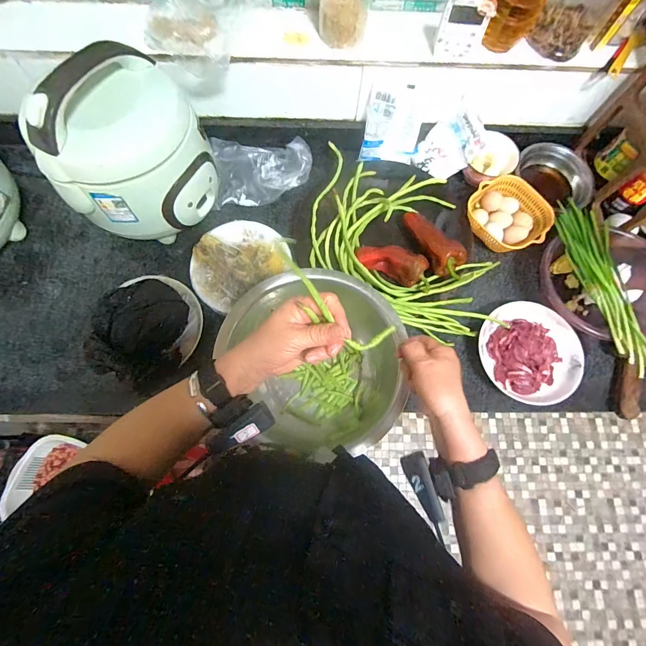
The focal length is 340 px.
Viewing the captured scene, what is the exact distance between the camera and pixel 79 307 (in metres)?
0.630

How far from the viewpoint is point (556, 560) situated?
1229 millimetres

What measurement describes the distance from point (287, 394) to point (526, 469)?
1.194 m

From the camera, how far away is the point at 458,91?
0.633m

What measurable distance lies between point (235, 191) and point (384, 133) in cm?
32.0

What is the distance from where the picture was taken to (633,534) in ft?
4.116

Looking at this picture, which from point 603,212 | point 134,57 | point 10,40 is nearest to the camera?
point 134,57

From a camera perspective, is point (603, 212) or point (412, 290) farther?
point (603, 212)

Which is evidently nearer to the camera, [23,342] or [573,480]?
[23,342]

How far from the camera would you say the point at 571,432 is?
1.356 meters

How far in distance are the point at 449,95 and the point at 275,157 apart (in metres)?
0.351

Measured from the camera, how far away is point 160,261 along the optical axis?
679 mm

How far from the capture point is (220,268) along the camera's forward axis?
0.605 m

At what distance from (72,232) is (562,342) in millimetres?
970

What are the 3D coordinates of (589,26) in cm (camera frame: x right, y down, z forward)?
(43.1, -47.9, 54.6)

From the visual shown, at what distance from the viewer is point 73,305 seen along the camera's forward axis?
0.632 m

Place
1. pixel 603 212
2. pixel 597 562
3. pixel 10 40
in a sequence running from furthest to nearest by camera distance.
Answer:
pixel 597 562
pixel 603 212
pixel 10 40

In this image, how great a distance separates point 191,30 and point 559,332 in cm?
80.7

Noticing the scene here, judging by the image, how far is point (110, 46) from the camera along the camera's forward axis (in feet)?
1.597

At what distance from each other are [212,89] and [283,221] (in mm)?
273

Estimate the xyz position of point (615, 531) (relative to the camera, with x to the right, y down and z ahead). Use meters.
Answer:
(1.085, 0.773, 1.256)

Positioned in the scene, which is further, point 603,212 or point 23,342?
point 603,212

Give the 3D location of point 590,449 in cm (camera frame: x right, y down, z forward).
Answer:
(105.9, 50.0, 133.9)
